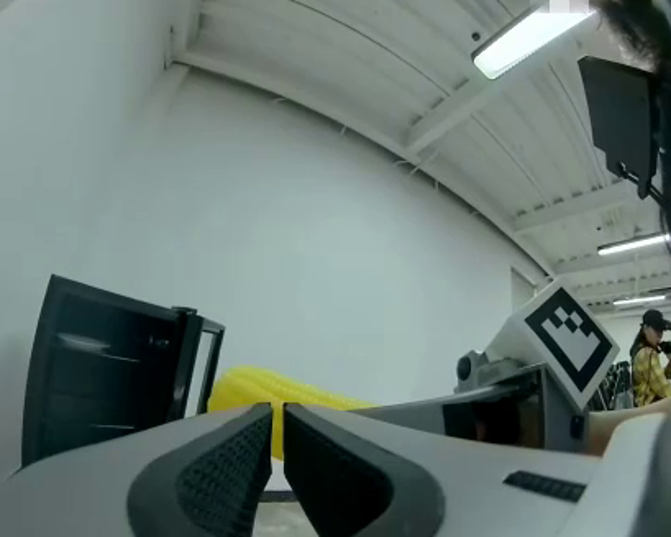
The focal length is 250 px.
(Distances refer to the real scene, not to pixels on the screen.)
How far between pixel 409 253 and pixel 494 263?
1.531 m

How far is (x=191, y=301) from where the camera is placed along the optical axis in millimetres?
1161

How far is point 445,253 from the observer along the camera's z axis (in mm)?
2389

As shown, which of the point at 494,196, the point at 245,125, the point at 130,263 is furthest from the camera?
the point at 494,196

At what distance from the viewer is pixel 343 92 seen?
1828mm

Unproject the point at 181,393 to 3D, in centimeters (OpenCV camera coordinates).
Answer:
(-40.0, 33.9, 53.0)

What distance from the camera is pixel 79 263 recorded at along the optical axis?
83.0cm

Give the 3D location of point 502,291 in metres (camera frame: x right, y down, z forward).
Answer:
(2.081, 0.261, 2.908)

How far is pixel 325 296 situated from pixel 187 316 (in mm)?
1080

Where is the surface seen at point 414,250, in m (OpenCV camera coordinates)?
(0.679, -0.156, 2.156)

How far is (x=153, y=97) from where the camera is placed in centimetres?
117.2

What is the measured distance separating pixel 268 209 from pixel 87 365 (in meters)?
1.268

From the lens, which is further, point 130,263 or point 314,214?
point 314,214

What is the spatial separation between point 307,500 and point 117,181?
5.315 ft

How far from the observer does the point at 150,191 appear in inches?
44.06

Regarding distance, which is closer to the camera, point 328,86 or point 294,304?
point 294,304

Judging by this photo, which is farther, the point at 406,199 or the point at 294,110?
the point at 406,199

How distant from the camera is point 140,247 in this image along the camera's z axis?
3.445 ft

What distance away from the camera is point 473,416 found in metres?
0.112

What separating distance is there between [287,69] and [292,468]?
7.401ft

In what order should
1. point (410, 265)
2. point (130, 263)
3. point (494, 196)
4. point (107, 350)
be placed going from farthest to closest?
point (494, 196) → point (410, 265) → point (130, 263) → point (107, 350)

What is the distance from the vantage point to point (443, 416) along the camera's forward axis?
0.371 feet

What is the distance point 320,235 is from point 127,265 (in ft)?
3.945
